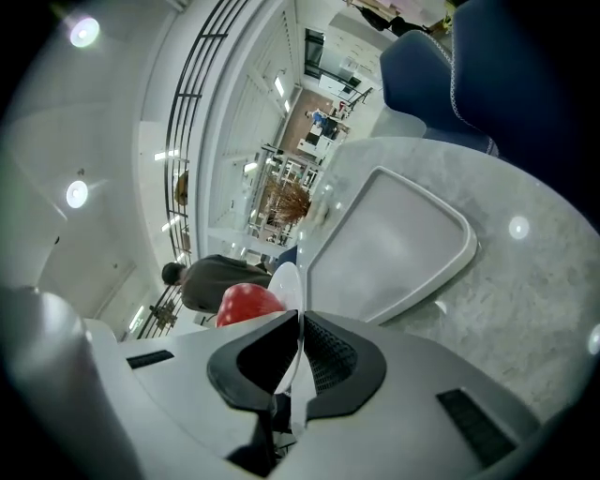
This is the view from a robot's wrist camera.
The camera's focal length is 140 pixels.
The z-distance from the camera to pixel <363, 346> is 6.4 cm.
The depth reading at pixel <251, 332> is 7.5 cm.
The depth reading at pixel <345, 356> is 6.6 cm.
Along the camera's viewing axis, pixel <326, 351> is 7.8 cm out.
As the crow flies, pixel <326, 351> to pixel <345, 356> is 1.6 cm.
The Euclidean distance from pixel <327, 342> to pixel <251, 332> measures 4.7 cm.
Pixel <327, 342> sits 7.8 cm from the camera.
